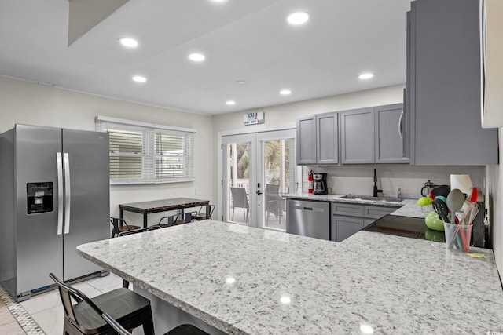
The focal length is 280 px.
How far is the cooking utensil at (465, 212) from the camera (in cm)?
136.6
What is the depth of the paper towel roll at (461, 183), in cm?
242.8
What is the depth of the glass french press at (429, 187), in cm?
371.3
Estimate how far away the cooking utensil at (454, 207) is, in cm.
135.1
